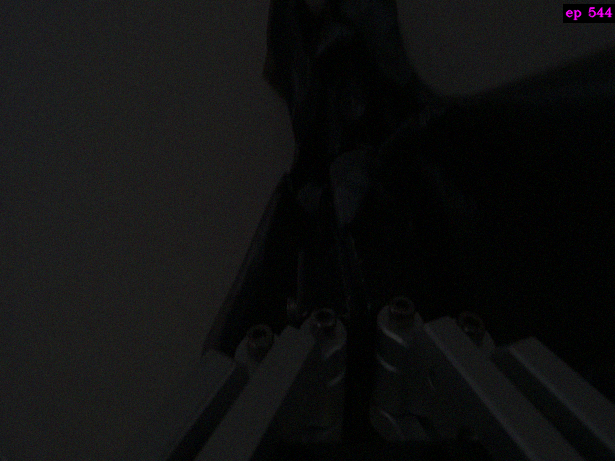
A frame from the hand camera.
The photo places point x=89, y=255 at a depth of 233 mm.
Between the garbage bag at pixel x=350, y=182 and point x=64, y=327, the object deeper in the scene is point x=64, y=327.
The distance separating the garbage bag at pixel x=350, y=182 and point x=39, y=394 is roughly 371 mm.
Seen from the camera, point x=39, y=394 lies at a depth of 311 mm.
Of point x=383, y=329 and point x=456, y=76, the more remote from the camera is point x=456, y=76.
